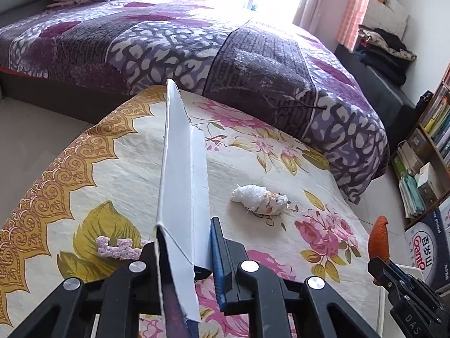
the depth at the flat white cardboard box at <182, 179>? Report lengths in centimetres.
Approx. 11.1 centimetres

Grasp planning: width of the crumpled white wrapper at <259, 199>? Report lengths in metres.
Approx. 0.039 metres

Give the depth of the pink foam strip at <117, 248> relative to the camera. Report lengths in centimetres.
Approx. 23.7 centimetres

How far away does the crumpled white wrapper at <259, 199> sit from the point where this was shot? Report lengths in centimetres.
Approx. 29.6 centimetres

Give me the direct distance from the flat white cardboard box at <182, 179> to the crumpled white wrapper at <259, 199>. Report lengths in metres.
Approx. 0.213 metres

